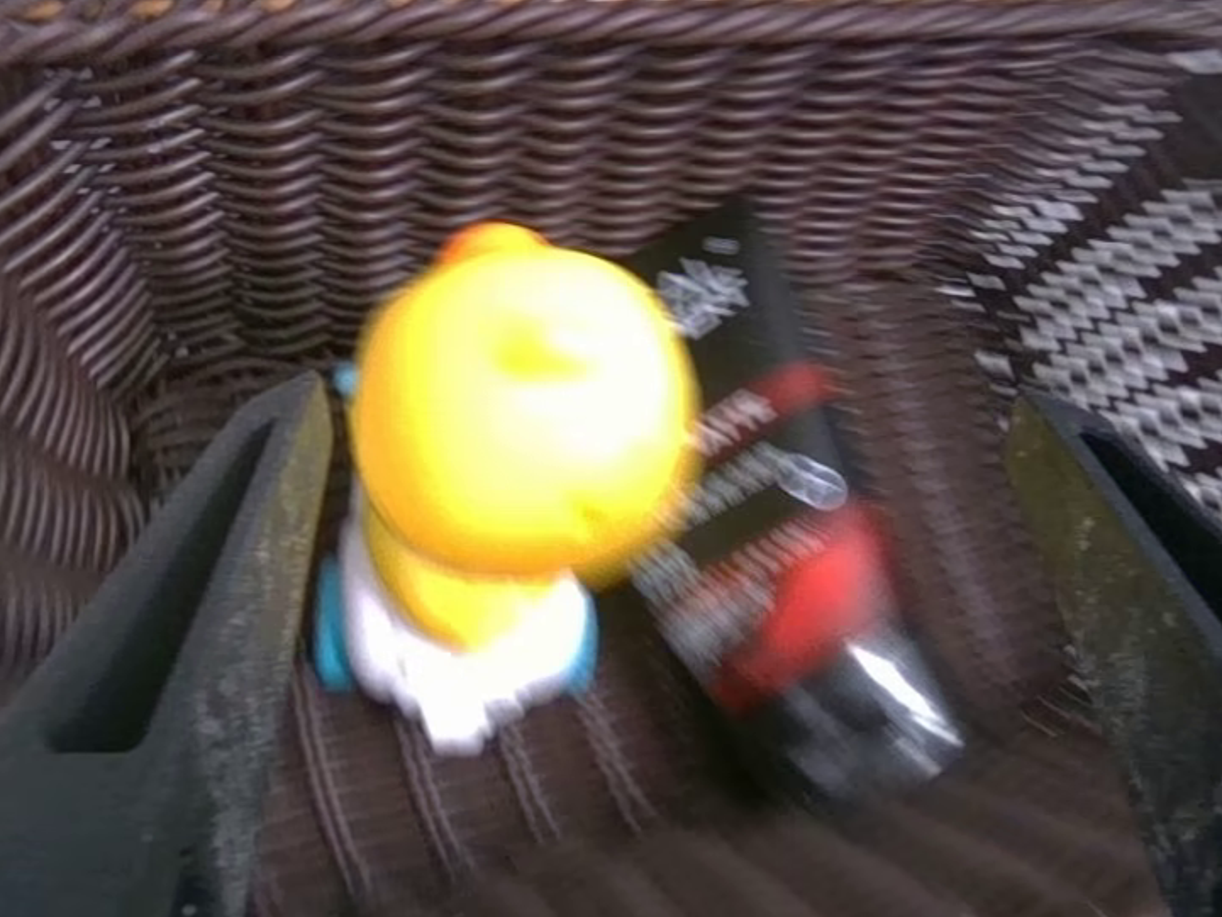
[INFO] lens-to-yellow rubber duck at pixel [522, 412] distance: 14.4 centimeters
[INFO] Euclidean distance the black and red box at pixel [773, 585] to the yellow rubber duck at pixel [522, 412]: 10.0 centimeters
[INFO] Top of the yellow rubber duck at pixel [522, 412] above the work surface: 14.0 centimeters
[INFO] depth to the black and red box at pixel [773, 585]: 22.7 centimeters
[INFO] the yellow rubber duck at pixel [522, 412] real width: 4.6 centimeters
